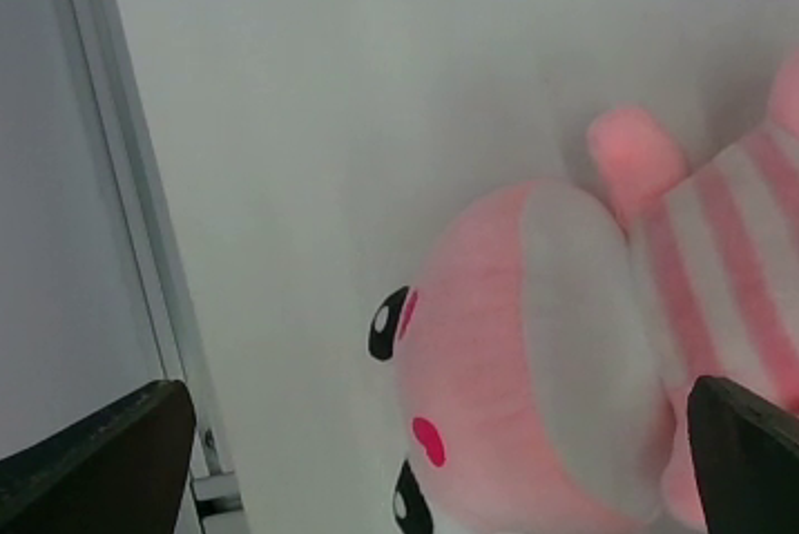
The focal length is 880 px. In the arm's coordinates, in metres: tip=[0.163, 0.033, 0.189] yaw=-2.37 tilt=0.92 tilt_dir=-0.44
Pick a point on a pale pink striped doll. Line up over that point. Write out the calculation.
Pale pink striped doll: at (550, 338)
Going straight down, the gripper lands at: (591, 349)
Offset right in the image ≈ -0.010 m
Offset up in the image ≈ 0.003 m
Image right, in the arm's axes = (cos(yaw), sin(yaw)) = (cos(-2.37), sin(-2.37)) = (-0.717, -0.697)
Image up, in the arm's axes = (-sin(yaw), cos(yaw)) = (0.697, -0.717)
Move = offset right × image right + offset up × image up = -0.010 × (-0.717, -0.697) + 0.003 × (0.697, -0.717) = (0.009, 0.005) m
New position = tip + move = (0.163, 0.033) + (0.009, 0.005) = (0.172, 0.038) m
Length of the move = √(0.009² + 0.005²) = 0.010 m
Lined up before the move (within 0.02 m)? 0.010 < 0.02, so yes
